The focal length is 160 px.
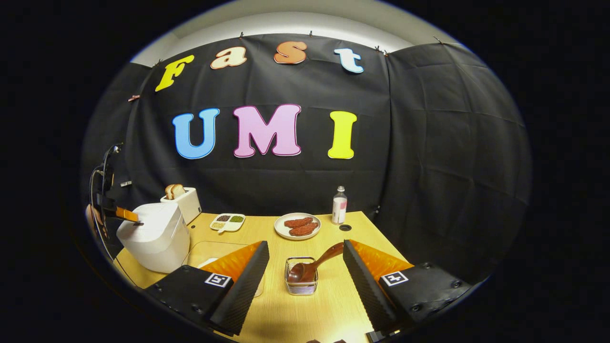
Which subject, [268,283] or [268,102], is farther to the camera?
[268,102]

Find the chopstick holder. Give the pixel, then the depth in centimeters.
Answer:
[301, 286], 24.9 centimeters

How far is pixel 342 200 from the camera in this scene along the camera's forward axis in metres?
0.62

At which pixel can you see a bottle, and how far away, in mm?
(339, 206), 619 mm

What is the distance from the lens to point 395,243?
2.592 feet

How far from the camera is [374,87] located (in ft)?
2.56

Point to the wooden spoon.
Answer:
(312,265)

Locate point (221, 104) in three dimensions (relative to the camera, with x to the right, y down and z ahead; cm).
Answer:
(-45.3, -43.1, 64.4)

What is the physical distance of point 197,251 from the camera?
0.39 metres

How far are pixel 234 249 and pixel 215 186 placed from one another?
18.04 inches

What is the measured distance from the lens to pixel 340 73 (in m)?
0.72

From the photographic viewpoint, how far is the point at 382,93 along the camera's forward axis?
79.9 centimetres

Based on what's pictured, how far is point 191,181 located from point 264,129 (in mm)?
554

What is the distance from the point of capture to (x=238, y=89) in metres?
0.64

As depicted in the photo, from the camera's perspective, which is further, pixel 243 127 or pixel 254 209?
pixel 254 209

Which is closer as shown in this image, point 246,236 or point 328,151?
point 246,236

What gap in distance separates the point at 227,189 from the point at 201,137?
361 millimetres

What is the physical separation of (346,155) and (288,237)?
583 millimetres

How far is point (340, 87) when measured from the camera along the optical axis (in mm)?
748

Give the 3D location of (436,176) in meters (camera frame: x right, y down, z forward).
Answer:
(0.686, 0.004, 0.583)
